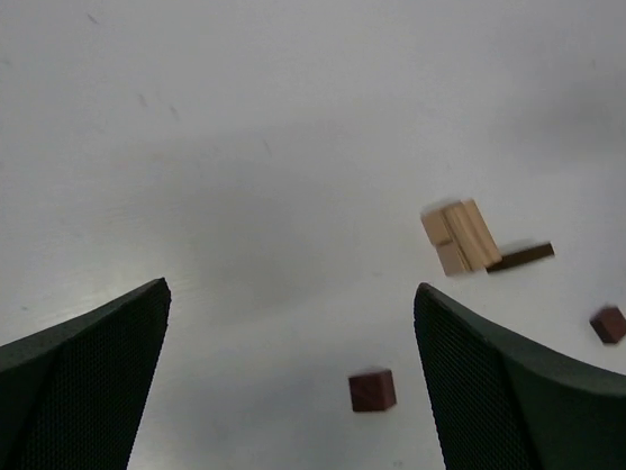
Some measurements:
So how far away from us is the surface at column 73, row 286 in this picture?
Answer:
Around 33.4 cm
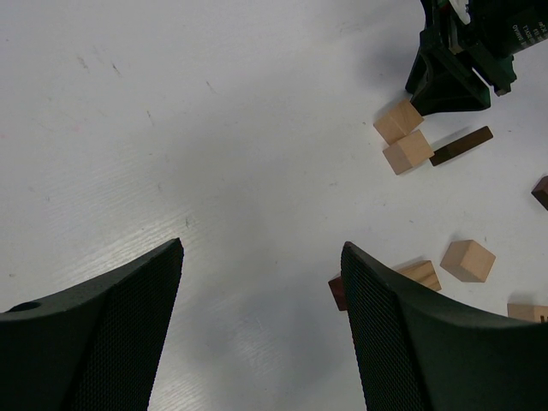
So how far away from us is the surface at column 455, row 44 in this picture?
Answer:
Around 24.1 cm
